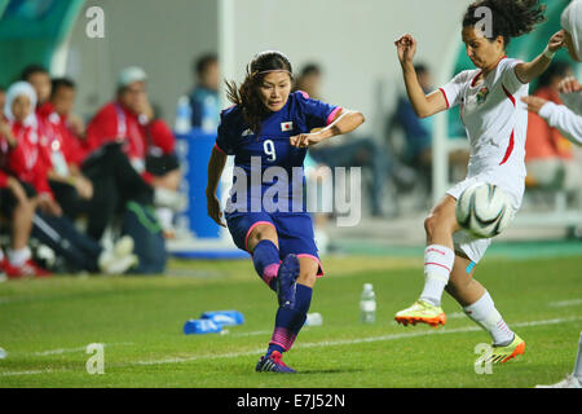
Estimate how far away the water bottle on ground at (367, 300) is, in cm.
1008.6
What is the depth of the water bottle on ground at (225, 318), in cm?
1024.2
